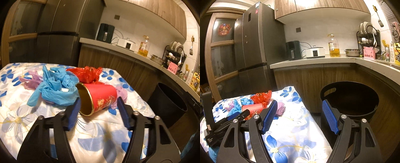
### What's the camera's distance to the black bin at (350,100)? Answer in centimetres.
30.8 centimeters

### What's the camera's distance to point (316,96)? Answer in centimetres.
89.1 centimeters

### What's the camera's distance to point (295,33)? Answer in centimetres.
120.3 centimeters

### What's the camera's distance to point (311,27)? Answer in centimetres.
108.8 centimeters

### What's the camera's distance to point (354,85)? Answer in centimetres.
28.8 centimeters

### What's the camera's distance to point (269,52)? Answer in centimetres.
89.6 centimeters

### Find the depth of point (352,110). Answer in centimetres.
29.3 centimeters

